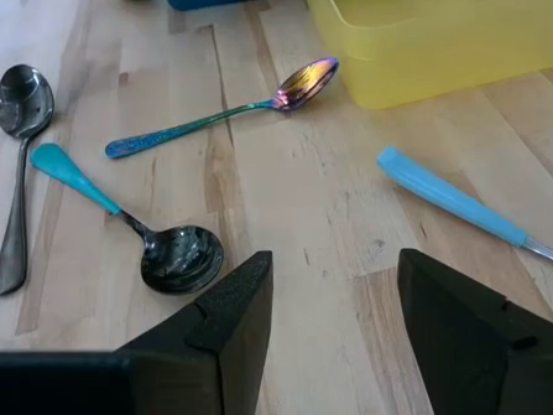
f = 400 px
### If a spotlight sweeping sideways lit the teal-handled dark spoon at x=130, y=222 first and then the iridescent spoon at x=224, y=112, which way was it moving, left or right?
right

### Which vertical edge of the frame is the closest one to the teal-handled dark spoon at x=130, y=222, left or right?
left

